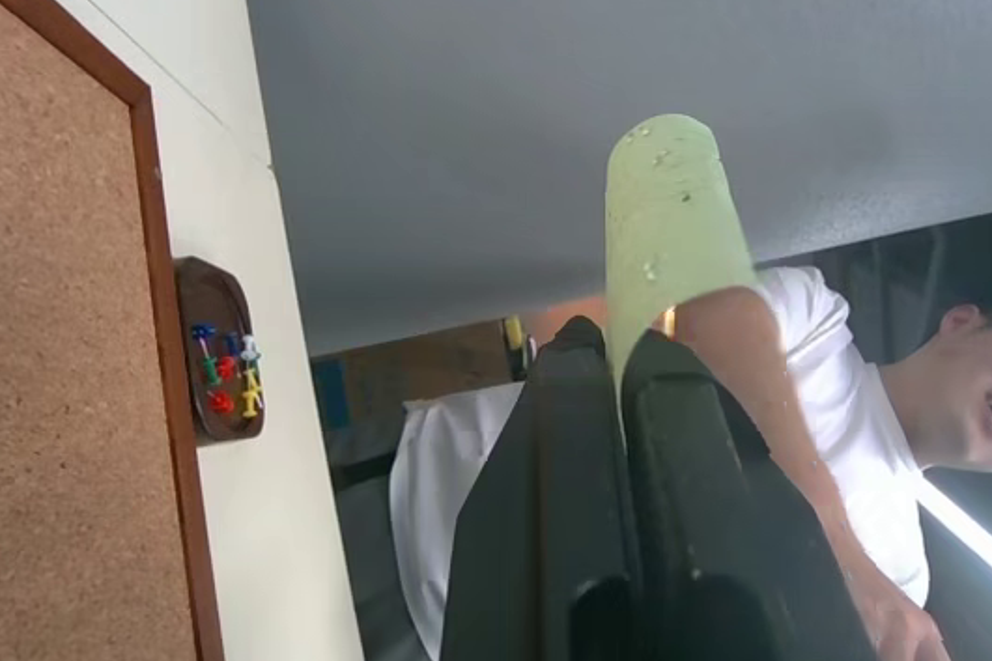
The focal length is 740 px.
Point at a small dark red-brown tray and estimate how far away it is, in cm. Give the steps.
Position in the image: (208, 292)
Opposite edges: (211, 266), (233, 440)
Size in the image = sqrt((233 - 211)^2 + (440 - 266)^2) = 175 px
Physical size ≈ 8.6 cm
Distance = focal length * physical size / size in the image = 740 * 8.6 / 175 = 36.4 cm
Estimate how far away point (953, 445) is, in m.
0.804
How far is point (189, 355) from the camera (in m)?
0.321
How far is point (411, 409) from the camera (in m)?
0.875
